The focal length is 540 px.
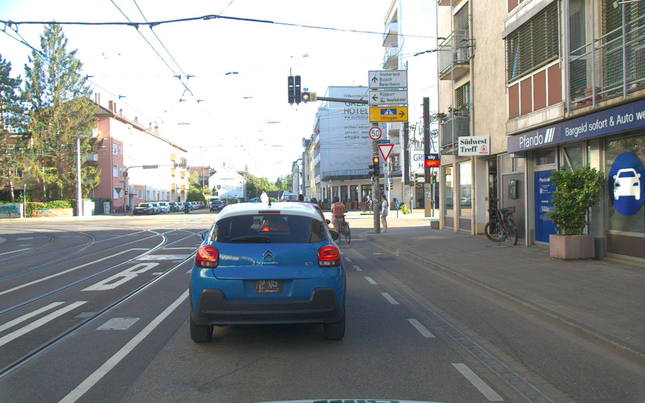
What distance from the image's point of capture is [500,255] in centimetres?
1277

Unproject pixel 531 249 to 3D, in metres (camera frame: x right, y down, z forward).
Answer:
(5.21, 1.24, 13.84)

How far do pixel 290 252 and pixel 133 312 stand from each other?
3145 millimetres

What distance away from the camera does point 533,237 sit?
14.8 meters

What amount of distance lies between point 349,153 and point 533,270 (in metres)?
64.5

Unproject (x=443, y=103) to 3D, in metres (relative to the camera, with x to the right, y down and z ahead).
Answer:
(4.86, -3.80, 22.76)

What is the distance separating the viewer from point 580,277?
9.03 meters

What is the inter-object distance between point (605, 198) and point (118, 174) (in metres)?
68.6

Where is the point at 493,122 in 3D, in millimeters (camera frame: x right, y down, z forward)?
(5312, -2323, 17324)

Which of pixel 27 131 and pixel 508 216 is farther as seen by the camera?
pixel 27 131

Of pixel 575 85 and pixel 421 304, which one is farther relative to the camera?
pixel 575 85

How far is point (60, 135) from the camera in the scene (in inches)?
2318

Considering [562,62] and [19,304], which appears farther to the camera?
[562,62]

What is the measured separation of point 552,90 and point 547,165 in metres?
2.32

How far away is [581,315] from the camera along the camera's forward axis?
661cm

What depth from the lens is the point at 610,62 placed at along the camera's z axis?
11.4 meters

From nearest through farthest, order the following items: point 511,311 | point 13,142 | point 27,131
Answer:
1. point 511,311
2. point 27,131
3. point 13,142

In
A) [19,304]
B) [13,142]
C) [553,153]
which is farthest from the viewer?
[13,142]

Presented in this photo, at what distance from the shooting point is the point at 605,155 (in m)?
11.5

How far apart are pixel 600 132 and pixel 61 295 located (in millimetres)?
10276

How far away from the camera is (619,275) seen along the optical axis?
904 cm

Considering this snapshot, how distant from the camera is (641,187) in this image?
34.1 feet

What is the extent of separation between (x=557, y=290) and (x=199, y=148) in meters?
35.5
